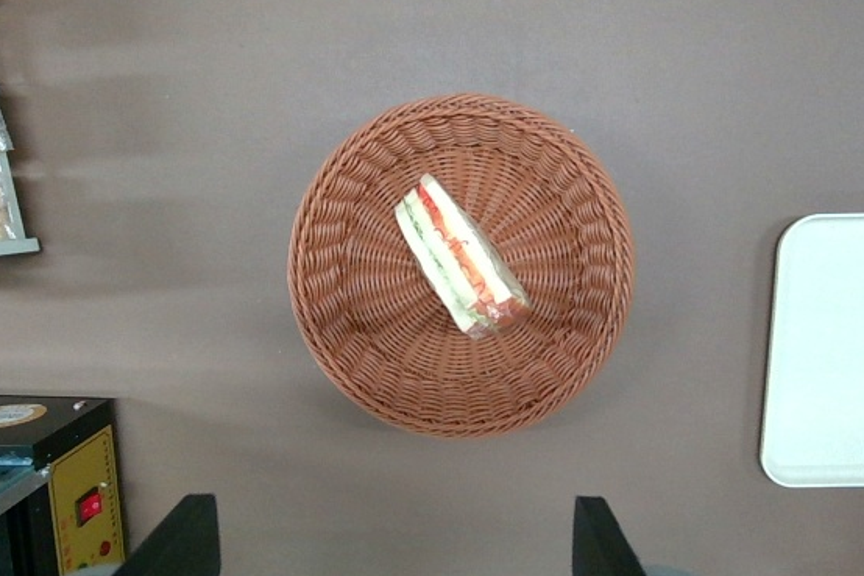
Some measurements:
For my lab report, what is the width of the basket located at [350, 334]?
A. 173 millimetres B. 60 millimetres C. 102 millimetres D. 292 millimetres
D
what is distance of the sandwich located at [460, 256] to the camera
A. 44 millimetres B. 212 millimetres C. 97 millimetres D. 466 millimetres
D
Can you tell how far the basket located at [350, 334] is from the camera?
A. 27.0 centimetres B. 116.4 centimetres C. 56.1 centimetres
C
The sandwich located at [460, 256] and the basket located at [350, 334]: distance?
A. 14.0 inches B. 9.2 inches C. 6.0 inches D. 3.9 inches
C
